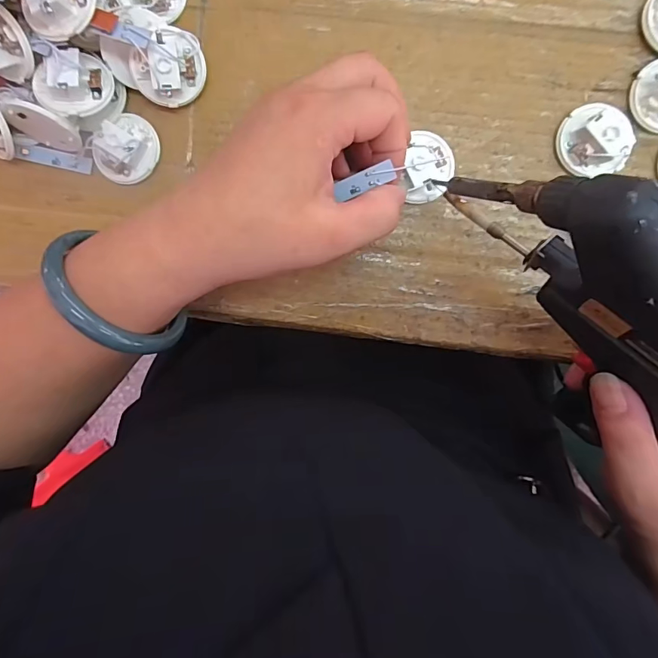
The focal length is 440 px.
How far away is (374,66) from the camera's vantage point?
0.628 ft

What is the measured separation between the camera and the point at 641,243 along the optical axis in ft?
0.446

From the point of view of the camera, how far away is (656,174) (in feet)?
0.786

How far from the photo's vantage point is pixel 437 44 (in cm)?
22.8

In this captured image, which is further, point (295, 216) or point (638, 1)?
point (638, 1)

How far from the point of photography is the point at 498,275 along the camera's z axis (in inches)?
9.88

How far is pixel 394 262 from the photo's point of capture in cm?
25.1

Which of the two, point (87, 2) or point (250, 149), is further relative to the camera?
point (87, 2)

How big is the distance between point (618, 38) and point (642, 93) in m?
0.033

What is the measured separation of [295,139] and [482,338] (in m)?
0.158

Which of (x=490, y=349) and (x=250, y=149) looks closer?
(x=250, y=149)

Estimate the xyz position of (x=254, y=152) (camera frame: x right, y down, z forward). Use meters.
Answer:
(-0.029, -0.071, 0.166)

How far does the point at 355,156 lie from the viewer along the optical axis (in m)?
0.231

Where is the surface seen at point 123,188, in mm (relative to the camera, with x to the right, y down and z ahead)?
(-119, -83, 243)

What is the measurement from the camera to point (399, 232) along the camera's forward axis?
246 millimetres

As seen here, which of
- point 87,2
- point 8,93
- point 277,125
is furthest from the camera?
point 8,93

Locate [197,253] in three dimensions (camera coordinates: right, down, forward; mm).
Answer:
(-53, -32, 173)

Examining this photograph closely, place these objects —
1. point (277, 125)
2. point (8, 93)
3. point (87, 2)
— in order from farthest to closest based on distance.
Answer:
point (8, 93), point (87, 2), point (277, 125)

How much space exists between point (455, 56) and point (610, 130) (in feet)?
0.290

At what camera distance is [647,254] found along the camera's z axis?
0.138m

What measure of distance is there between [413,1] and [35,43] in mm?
197

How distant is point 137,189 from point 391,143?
0.481 ft

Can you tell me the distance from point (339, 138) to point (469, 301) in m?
0.125
